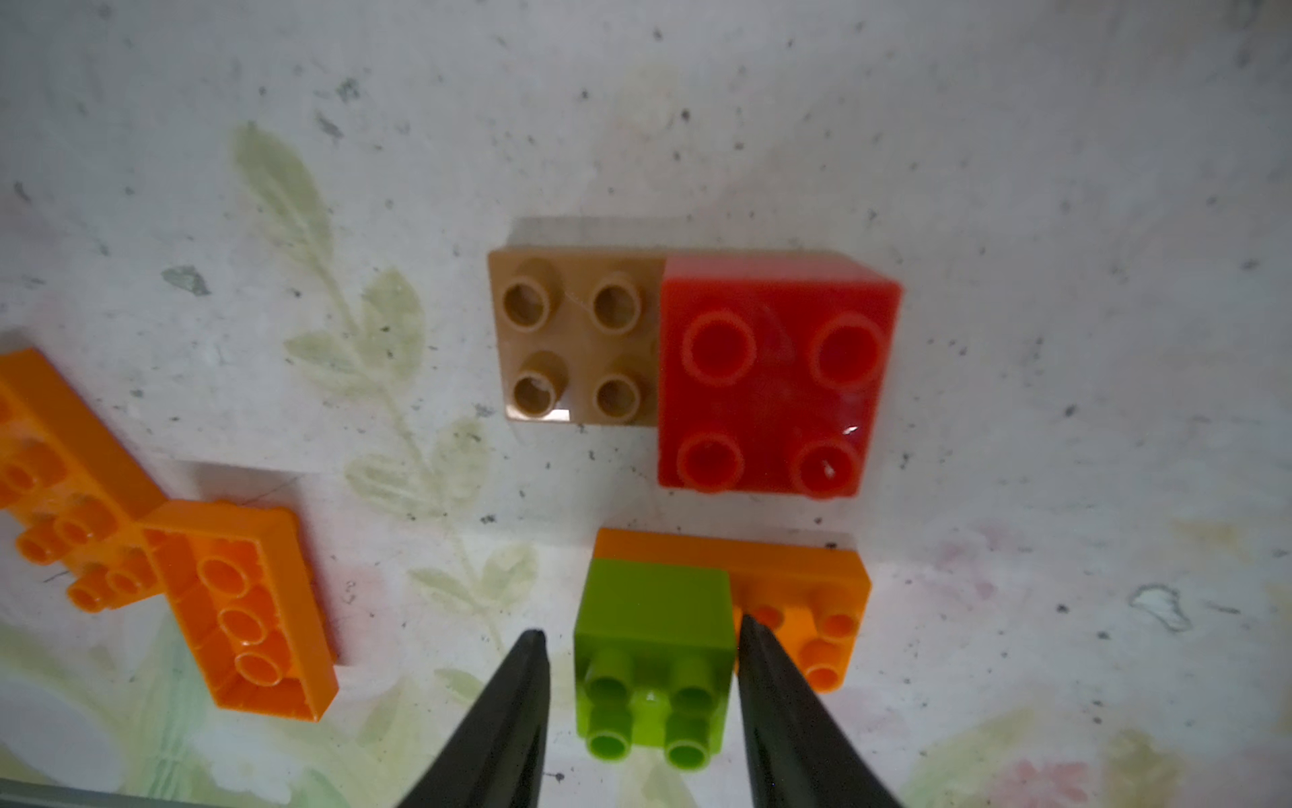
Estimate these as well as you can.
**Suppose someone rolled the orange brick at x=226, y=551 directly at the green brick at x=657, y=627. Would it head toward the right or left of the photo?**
right

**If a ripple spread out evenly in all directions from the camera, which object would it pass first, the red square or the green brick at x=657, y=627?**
the red square

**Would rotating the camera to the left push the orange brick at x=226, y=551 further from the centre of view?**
no

